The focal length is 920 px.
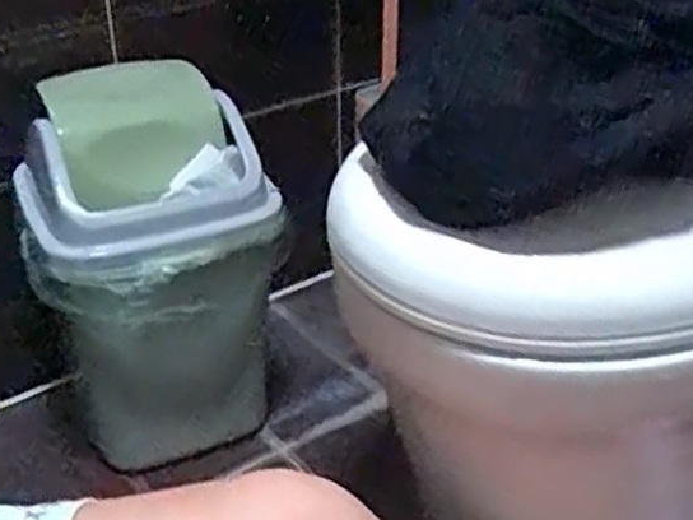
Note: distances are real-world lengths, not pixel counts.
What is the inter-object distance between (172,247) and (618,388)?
0.46 m

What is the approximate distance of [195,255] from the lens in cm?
87.5

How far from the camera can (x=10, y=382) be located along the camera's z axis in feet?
3.45

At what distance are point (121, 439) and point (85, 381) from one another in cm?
7.6

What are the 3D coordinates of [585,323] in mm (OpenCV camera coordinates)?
(137, 36, 530)

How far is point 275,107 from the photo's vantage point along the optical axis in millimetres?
1215

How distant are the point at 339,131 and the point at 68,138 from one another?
411 mm

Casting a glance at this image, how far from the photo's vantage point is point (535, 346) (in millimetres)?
538

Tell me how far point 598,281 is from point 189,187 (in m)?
0.47

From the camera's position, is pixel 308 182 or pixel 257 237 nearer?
pixel 257 237

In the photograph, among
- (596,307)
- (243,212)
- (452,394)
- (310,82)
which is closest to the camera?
(596,307)

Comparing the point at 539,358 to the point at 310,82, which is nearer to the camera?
the point at 539,358

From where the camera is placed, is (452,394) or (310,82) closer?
(452,394)

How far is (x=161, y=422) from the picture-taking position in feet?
3.31

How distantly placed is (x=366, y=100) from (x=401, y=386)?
2.143ft

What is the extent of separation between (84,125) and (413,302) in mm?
484

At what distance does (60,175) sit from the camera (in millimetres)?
865

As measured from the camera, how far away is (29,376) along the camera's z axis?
1049mm

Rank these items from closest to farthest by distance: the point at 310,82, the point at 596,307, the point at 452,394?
the point at 596,307 < the point at 452,394 < the point at 310,82

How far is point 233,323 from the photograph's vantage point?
970mm

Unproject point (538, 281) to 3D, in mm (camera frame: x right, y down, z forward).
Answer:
(112, 12, 537)

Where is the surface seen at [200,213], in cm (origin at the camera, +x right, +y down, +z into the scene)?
(-13.9, -4.4, 87.6)

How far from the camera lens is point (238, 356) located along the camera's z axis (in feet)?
3.30
